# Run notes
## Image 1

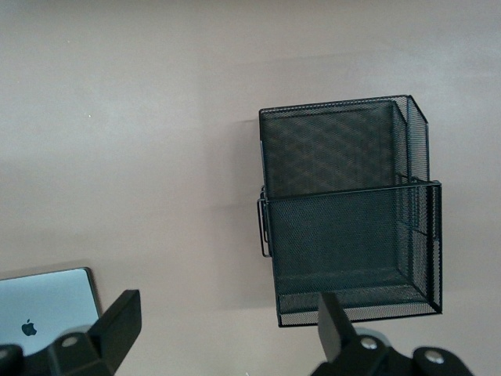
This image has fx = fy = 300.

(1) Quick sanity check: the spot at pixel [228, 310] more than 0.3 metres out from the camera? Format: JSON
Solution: {"estimate": true}
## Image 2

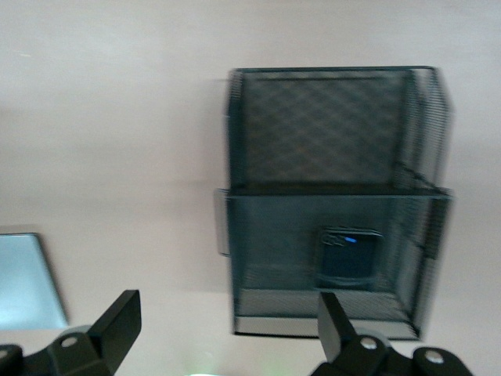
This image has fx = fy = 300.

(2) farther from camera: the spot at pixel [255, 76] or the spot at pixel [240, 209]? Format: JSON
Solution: {"estimate": "spot at pixel [255, 76]"}
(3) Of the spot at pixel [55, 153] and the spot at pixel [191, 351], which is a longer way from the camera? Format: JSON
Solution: {"estimate": "spot at pixel [191, 351]"}
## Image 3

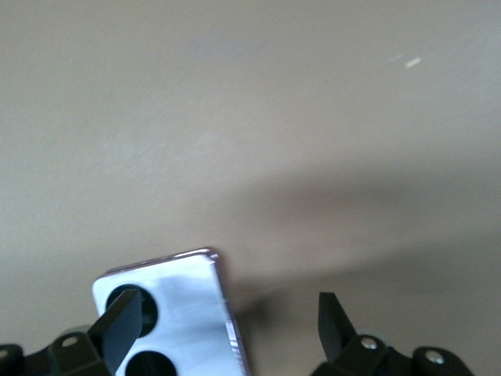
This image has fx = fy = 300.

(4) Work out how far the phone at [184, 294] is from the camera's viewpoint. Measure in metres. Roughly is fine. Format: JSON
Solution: {"estimate_m": 0.18}
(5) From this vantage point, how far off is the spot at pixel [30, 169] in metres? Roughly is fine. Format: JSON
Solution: {"estimate_m": 0.19}
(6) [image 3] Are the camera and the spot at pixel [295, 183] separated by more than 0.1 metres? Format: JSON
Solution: {"estimate": true}
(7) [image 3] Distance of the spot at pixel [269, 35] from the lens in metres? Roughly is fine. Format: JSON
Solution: {"estimate_m": 0.17}
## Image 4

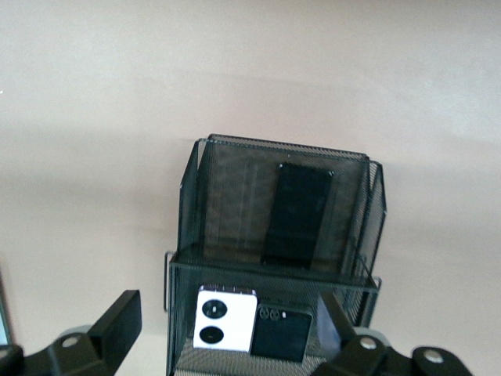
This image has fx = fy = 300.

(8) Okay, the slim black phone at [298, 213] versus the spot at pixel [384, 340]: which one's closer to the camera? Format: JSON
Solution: {"estimate": "spot at pixel [384, 340]"}
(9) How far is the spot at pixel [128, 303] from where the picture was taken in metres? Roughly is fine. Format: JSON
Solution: {"estimate_m": 0.13}
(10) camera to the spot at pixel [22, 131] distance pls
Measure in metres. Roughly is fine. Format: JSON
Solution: {"estimate_m": 0.47}
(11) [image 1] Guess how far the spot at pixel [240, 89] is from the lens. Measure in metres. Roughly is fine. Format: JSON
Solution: {"estimate_m": 0.55}
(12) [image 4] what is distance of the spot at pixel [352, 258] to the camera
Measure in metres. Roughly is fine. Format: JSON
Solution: {"estimate_m": 0.45}
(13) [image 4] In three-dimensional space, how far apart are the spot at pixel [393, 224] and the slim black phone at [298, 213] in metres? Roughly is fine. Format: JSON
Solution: {"estimate_m": 0.15}
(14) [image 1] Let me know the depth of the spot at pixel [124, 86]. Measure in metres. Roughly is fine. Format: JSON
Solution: {"estimate_m": 0.56}
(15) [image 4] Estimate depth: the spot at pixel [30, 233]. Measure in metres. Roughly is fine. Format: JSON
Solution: {"estimate_m": 0.52}
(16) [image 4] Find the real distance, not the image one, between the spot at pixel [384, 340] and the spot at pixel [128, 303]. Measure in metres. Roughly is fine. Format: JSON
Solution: {"estimate_m": 0.11}
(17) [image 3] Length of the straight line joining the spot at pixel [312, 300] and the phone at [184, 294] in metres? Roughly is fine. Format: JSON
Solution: {"estimate_m": 0.08}
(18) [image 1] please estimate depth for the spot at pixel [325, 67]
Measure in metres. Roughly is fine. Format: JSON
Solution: {"estimate_m": 0.54}
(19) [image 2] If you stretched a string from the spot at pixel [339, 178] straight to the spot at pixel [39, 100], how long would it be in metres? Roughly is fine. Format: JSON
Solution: {"estimate_m": 0.48}
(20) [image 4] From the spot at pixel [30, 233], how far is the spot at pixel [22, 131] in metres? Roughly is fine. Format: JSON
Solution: {"estimate_m": 0.18}
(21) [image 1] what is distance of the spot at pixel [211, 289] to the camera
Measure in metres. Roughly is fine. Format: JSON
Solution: {"estimate_m": 0.61}
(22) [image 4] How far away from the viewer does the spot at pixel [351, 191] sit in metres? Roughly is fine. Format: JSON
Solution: {"estimate_m": 0.46}
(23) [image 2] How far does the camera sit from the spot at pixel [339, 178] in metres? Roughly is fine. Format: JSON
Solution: {"estimate_m": 0.48}
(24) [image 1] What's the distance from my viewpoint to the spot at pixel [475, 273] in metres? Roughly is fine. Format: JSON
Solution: {"estimate_m": 0.59}
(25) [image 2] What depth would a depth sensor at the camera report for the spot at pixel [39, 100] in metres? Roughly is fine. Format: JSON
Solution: {"estimate_m": 0.47}
